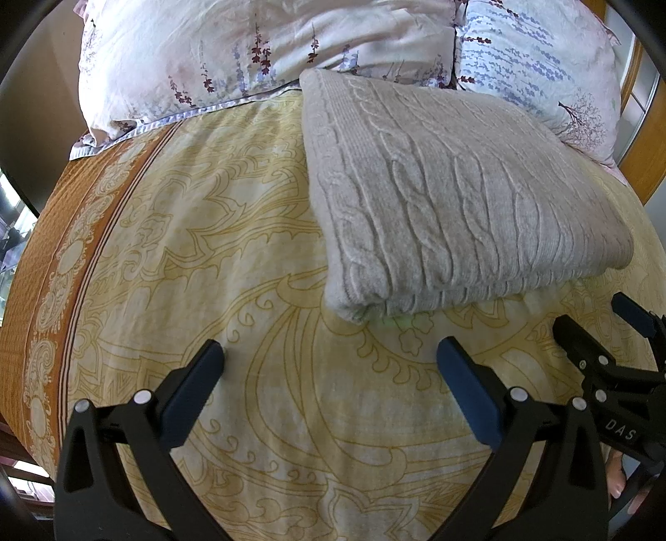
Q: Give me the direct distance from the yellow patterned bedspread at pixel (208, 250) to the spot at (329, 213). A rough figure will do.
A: Roughly 8 cm in a straight line.
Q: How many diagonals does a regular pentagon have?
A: Five diagonals
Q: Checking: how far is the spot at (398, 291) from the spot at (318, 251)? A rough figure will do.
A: Straight line: 6 cm.
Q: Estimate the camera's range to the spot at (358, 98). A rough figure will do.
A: Looks like 12 cm.
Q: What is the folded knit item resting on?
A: The bed
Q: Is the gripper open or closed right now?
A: The gripper is open, with its jaws spread apart.
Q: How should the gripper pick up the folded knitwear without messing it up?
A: Grip all the folded layers together and lift slowly so it doesn't unfold.
